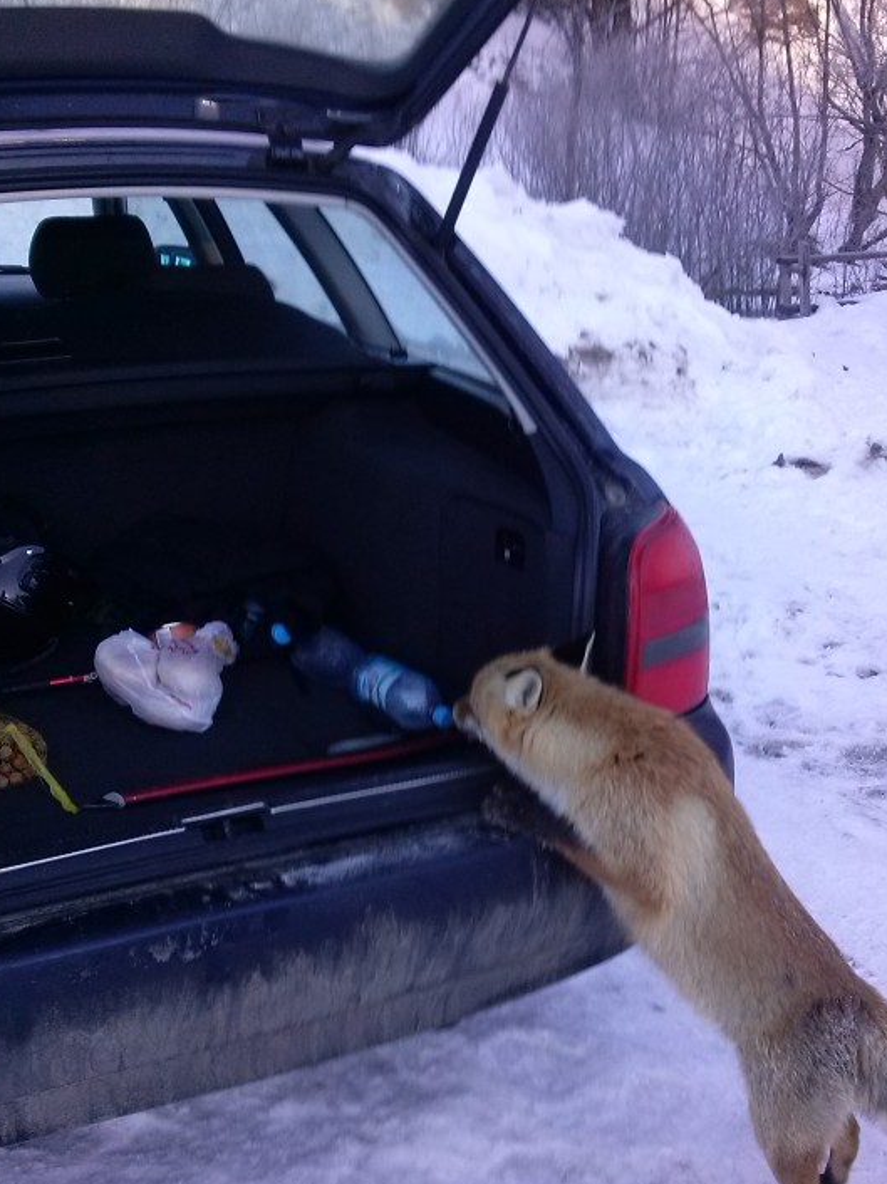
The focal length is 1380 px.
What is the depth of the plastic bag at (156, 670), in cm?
337.5
